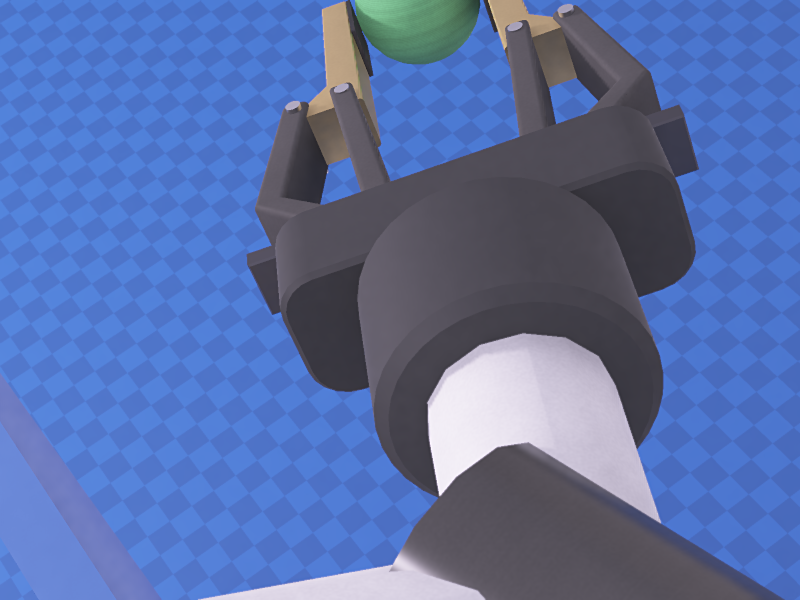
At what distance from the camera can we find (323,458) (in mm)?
1680

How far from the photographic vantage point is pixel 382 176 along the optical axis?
0.445 meters

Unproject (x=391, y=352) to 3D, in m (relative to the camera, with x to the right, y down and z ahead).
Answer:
(-0.002, 0.011, 0.366)

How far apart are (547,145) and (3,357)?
4.892ft

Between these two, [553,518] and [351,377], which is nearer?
[553,518]

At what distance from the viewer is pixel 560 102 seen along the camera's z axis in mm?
1885

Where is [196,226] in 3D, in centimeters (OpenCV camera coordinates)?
(-22.6, -8.2, 188.3)

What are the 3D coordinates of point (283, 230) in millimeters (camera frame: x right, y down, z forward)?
(-29, -18, 429)

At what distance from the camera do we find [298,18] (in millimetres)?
2038

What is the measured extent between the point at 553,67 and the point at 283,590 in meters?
0.226

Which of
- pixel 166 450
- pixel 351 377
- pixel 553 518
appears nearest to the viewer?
pixel 553 518

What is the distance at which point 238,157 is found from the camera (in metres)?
1.929

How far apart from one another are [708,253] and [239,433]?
51.1 cm

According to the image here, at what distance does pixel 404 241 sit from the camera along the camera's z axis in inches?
15.22

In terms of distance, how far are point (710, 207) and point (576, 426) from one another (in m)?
1.459

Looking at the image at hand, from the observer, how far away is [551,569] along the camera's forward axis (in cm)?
29.9

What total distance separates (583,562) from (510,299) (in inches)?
2.97

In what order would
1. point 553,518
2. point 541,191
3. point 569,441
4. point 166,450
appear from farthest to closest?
1. point 166,450
2. point 541,191
3. point 569,441
4. point 553,518

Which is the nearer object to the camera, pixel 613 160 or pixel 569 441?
pixel 569 441

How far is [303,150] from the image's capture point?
47.9 cm

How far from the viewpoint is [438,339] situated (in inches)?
14.20

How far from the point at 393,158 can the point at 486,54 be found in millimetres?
175

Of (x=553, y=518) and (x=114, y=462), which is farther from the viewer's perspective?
(x=114, y=462)
